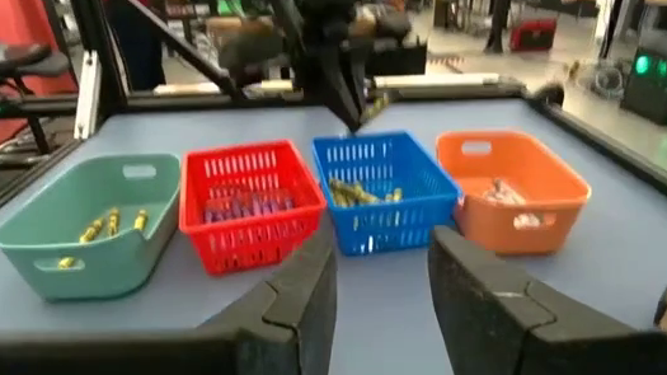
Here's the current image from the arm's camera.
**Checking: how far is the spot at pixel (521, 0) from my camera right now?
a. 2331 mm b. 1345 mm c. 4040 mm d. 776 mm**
c. 4040 mm

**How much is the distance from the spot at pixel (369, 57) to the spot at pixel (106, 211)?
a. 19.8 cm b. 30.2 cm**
b. 30.2 cm

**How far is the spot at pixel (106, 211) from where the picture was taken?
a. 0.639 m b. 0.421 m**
b. 0.421 m

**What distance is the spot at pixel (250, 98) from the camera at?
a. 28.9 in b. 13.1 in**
a. 28.9 in

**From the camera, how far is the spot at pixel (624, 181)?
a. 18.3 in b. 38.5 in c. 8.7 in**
a. 18.3 in

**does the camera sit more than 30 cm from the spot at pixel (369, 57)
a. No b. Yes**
b. Yes

